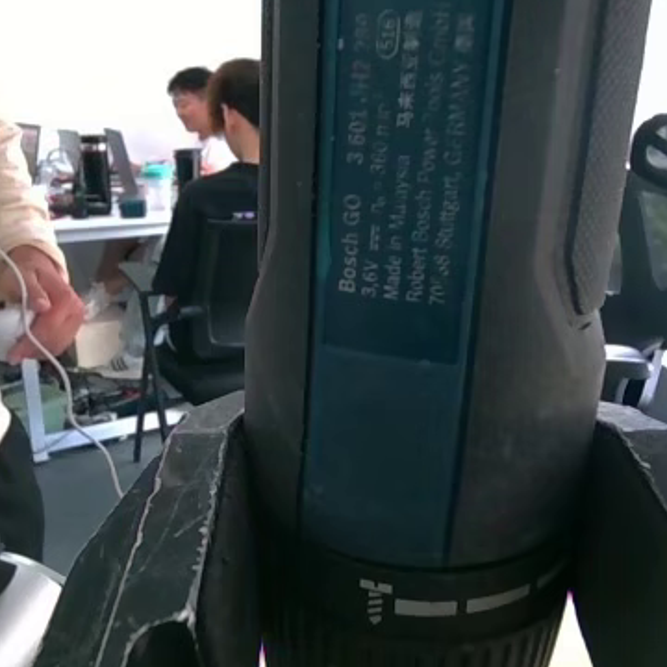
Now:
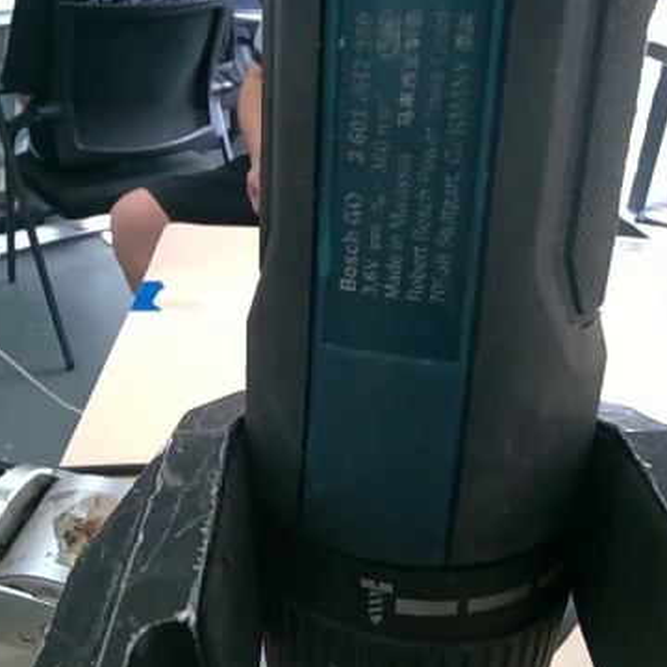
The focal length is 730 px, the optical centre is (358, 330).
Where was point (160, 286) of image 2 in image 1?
hidden
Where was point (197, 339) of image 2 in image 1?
hidden
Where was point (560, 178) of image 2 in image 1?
on the gripper
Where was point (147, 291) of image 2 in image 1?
hidden
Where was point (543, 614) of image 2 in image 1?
on the gripper
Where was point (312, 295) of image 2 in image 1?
on the gripper
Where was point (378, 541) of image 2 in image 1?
on the gripper
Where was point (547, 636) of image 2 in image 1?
on the gripper
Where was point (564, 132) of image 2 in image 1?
on the gripper
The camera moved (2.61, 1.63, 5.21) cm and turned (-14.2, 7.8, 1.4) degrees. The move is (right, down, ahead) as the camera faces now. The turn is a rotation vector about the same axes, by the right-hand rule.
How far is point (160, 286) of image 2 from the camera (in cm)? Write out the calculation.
In image 1: hidden, so can't triangulate
Depth by eye: about 53.9 cm
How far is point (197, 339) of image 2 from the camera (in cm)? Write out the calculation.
In image 1: hidden, so can't triangulate
Depth by eye: about 48.0 cm
